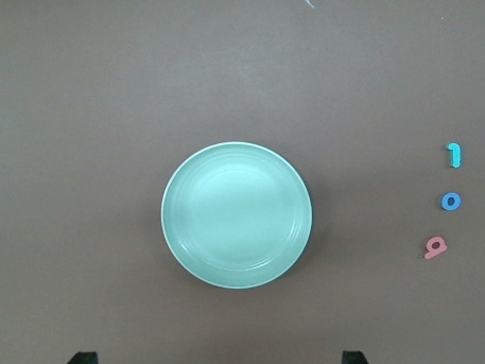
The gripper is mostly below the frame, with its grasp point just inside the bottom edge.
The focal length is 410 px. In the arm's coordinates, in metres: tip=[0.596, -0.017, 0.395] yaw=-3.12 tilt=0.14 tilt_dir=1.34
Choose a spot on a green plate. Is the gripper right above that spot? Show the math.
Green plate: at (236, 205)
Spot straight below the gripper: (250, 185)
Offset right in the picture ≈ -0.020 m
Offset up in the picture ≈ -0.028 m
Picture right, in the arm's axes = (cos(yaw), sin(yaw)) = (cos(-3.12), sin(-3.12)) = (-1.000, -0.022)
Picture up, in the arm's axes = (-sin(yaw), cos(yaw)) = (0.022, -1.000)
Move = offset right × picture right + offset up × picture up = -0.020 × (-1.000, -0.022) + (-0.028) × (0.022, -1.000) = (0.019, 0.028) m
Target = tip + move = (0.596, -0.017) + (0.019, 0.028) = (0.615, 0.011) m
Length of the move = √(0.019² + 0.028²) = 0.034 m
Lined up (within 0.02 m)? 0.034 ≥ 0.02, so no
